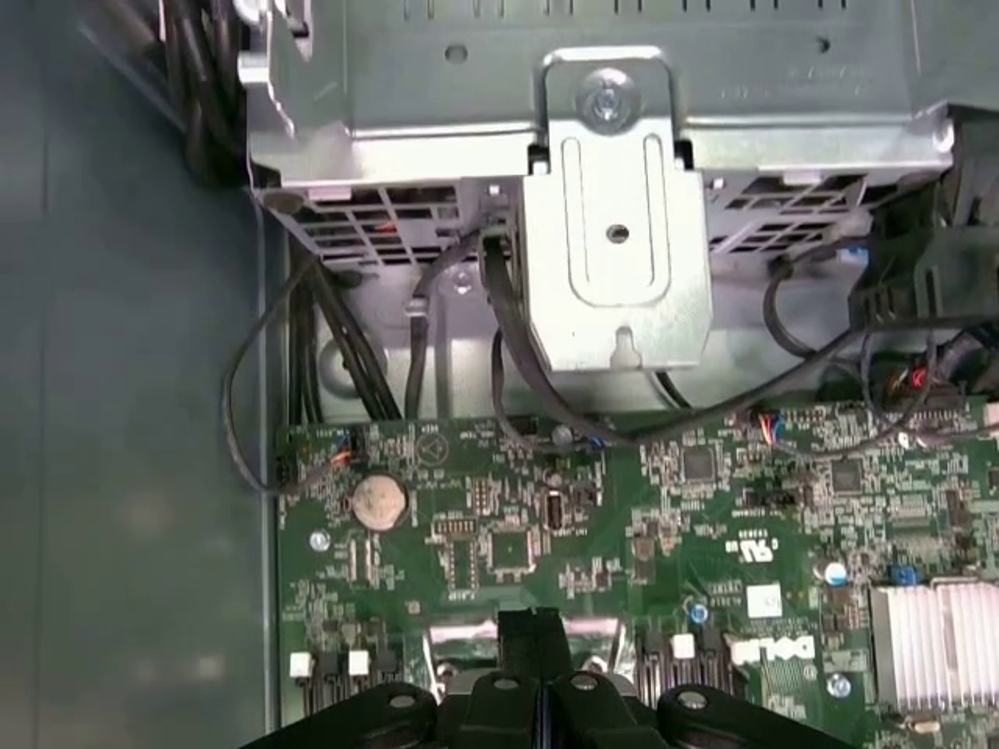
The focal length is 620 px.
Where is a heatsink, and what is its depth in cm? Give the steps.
Position in the image: (937, 632)
Opposite edges: (934, 585), (943, 706)
Apparent span = sqrt((943 - 934)**2 + (706 - 585)**2) = 121 px
Physical span ~ 4.3 cm
Depth = focal length * physical span / apparent span = 620 * 4.3 / 121 = 22.0 cm
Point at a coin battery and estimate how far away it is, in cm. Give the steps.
Position in the image: (378, 500)
Opposite edges: (379, 475), (379, 531)
Apparent span = 531 - 475 = 56 px
Physical span ~ 2.1 cm
Depth = focal length * physical span / apparent span = 620 * 2.1 / 56 = 23.2 cm
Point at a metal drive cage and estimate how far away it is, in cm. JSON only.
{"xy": [617, 234], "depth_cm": 16.4}
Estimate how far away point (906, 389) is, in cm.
23.7
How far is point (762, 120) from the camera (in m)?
0.166
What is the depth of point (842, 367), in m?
0.242
